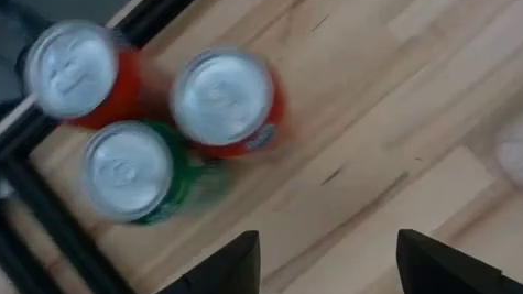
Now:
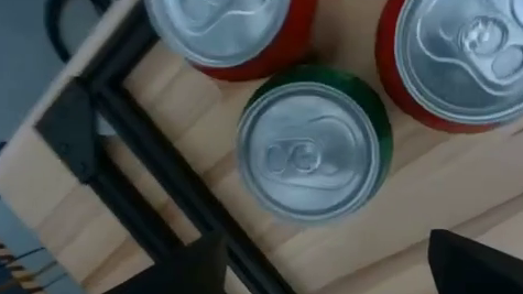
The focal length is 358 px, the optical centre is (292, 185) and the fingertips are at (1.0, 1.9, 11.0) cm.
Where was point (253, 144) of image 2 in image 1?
[93, 165]
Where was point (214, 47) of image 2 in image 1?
[72, 104]
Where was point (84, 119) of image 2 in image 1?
out of view
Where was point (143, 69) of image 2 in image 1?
[44, 145]
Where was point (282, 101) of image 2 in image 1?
[112, 136]
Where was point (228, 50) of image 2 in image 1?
[82, 106]
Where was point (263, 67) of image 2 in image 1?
[106, 117]
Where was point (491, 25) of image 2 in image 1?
[225, 91]
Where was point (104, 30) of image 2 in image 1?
[14, 115]
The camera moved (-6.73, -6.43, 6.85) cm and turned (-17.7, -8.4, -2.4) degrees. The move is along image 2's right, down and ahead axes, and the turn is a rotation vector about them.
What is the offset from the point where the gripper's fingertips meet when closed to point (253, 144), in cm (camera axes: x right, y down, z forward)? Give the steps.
Same point in image 1: (93, 165)
Lens distortion: small
Corrected for the turn = (93, 165) rotated by (17.7, 8.4, 2.4) degrees = (150, 46)
Shift in x = 150 - 253 = -103 px
Pixels from centre = 150 - 292 = -142 px
Depth = (focal length * move right - pixels from centre * move ahead) / shift = (358 * (-6.73) - (-142) * 6.85) / (-103) = (-2409.34 - (-972.7)) / (-103) = -1436.64 / (-103) = 13.9 cm
Right of the camera = (x - centre x) * depth / focal length = (253 - 292) * 13.9 / 358 = -1.5 cm
Down from the camera = (y - centre y) * depth / focal length = (144 - 185) * 13.9 / 358 = -1.6 cm
From the fingertips = (right, down, depth) - fingertips = (-1.5, -1.6, 13.9) - (1.0, 1.9, 11.0) = (-2.5, -3.5, 2.9) cm
Would the fingertips close on that exact spot? no
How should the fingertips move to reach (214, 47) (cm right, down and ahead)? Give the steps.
Same point in image 1: (72, 104)
Lens distortion: small
Corrected for the turn = (72, 104) rotated by (17.7, 8.4, 2.4) degrees = (123, -22)
Shift in x = 123 - 214 = -91 px
Pixels from centre = 123 - 292 = -169 px
Depth = (focal length * move right - pixels from centre * move ahead) / shift = (358 * (-6.73) - (-169) * 6.85) / (-91) = (-2409.34 - (-1157.65)) / (-91) = -1251.69 / (-91) = 13.8 cm
Right of the camera = (x - centre x) * depth / focal length = (214 - 292) * 13.8 / 358 = -3.0 cm
Down from the camera = (y - centre y) * depth / focal length = (47 - 185) * 13.8 / 358 = -5.3 cm
From the fingertips = (right, down, depth) - fingertips = (-3.0, -5.3, 13.8) - (1.0, 1.9, 11.0) = (-4.0, -7.2, 2.8) cm
Would the fingertips close on that exact spot? no
